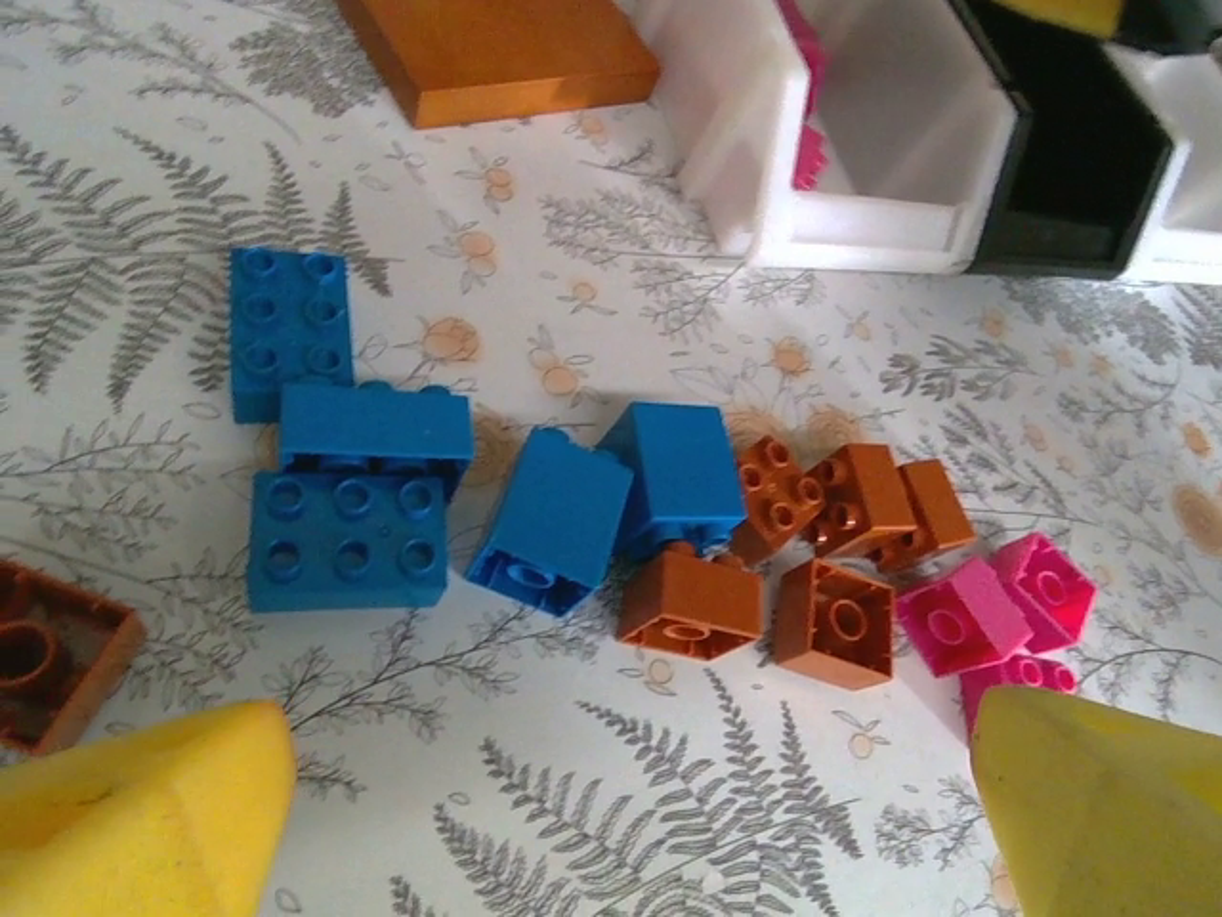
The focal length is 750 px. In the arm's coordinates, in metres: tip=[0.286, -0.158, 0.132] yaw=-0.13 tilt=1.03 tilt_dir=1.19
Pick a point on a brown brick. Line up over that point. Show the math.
Brown brick: pixel (48, 650)
Going straight down, the gripper lands at: (453, 813)
Gap right in the picture ≈ -0.092 m
Gap up in the picture ≈ 0.027 m
Picture right, in the arm's axes = (cos(yaw), sin(yaw)) = (cos(-0.13), sin(-0.13)) = (0.992, -0.130)
Picture up, in the arm's axes = (-sin(yaw), cos(yaw)) = (0.130, 0.992)
Move = gap right × picture right + gap up × picture up = -0.092 × (0.992, -0.130) + 0.027 × (0.130, 0.992) = (-0.088, 0.039) m
Goal = tip + move = (0.286, -0.158) + (-0.088, 0.039) = (0.198, -0.119) m
Distance to move = √((-0.088)² + 0.039²) = 0.096 m
Lined up to begin with (within 0.02 m)? 0.096 ≥ 0.02, so no
